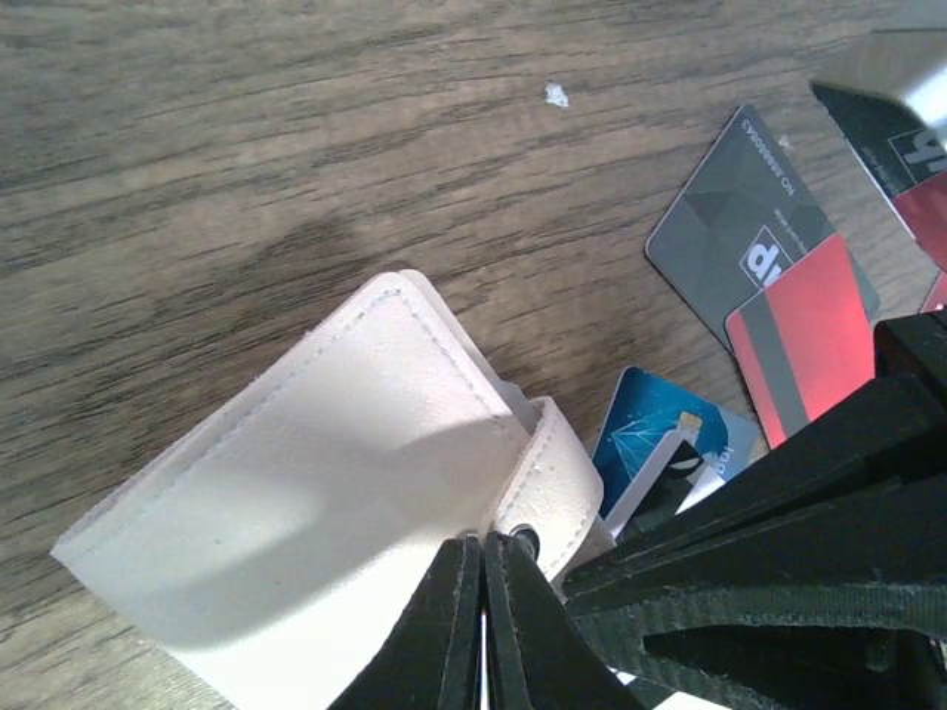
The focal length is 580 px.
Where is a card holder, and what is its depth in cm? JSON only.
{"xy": [271, 546], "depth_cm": 9.5}
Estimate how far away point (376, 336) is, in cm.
9.9
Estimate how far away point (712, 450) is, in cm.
16.3
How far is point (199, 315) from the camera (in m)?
0.106
